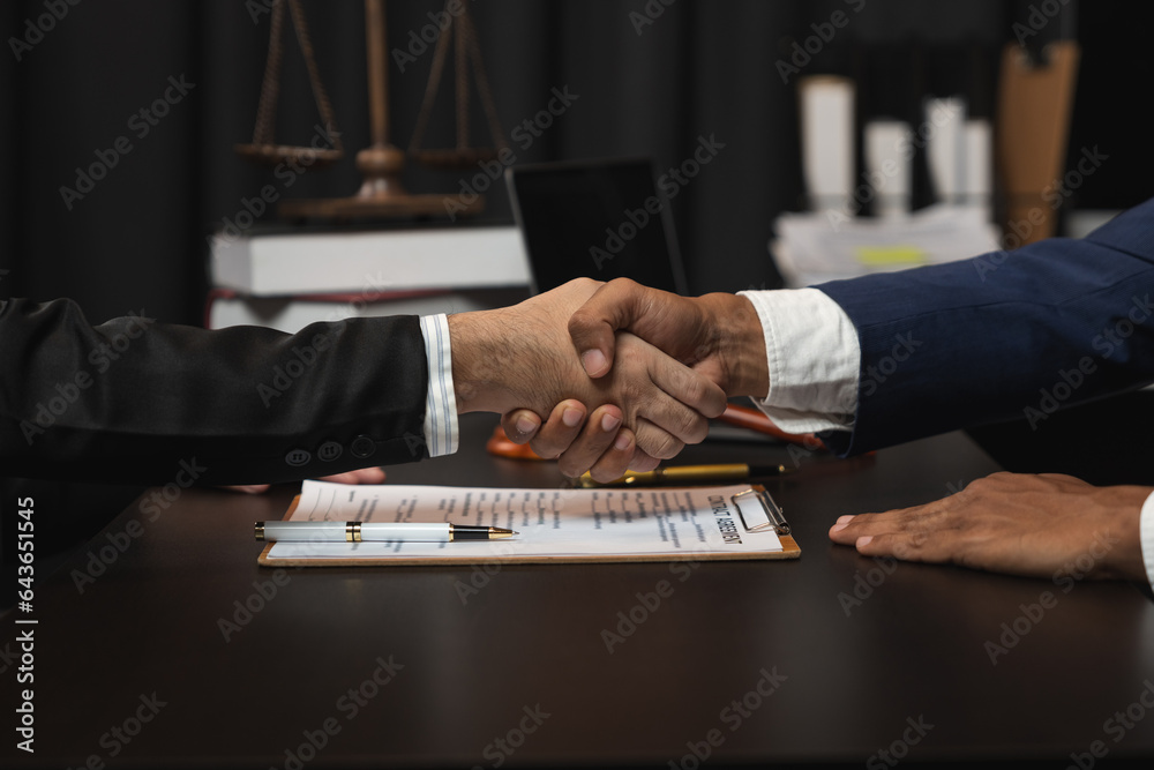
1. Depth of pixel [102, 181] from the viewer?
Looks like 183.9 cm.
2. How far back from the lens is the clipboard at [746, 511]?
Around 94.6 cm.
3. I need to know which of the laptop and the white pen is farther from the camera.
It would be the laptop.
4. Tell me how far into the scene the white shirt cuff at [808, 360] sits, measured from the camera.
Roughly 104.8 cm from the viewpoint.
